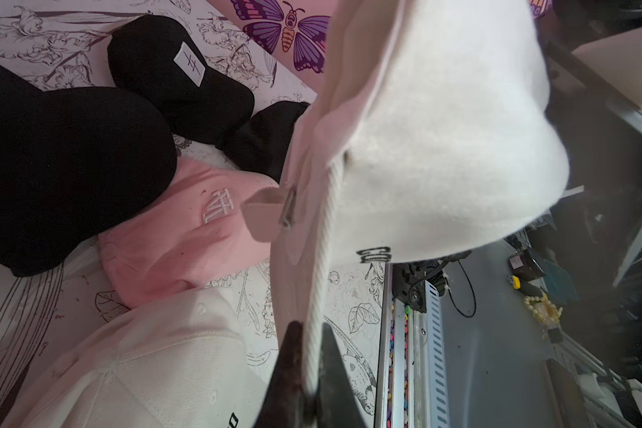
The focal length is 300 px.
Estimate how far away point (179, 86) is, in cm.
41.5
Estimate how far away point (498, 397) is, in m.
0.51
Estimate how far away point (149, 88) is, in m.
0.39
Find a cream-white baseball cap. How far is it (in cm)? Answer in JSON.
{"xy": [428, 119], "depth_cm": 6.9}
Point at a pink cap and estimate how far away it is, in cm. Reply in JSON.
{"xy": [185, 233], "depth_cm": 33.5}
